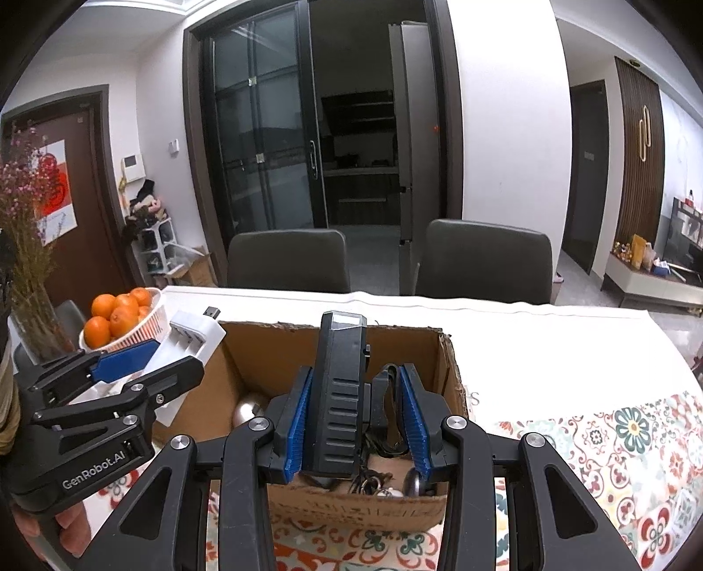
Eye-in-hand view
Q1. Where along the depth axis is the surface at (534, 105), counting from the camera, in centimetres? Number only.
A1. 79.5

Q2. Hey, which is nearer the camera, the surface at (260, 426) or the surface at (287, 522)?
A2. surface at (260, 426)

Q3. Which is the more faraway one, the surface at (572, 295) or the surface at (446, 431)?
A3. surface at (572, 295)

Q4. Find the real distance, not the image one, between the surface at (483, 394) and the surface at (287, 522). (Unit: centimetres) Number only.
A4. 29.4

Q5. Which is more close to camera, the surface at (483, 394) or the surface at (432, 361)?
A5. surface at (432, 361)

